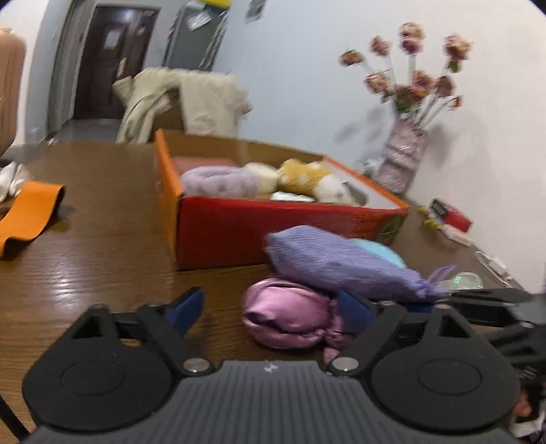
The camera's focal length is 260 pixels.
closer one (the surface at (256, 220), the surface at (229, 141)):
the surface at (256, 220)
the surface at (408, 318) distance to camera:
84 mm
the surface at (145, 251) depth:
212 mm
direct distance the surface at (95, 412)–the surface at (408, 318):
104 mm
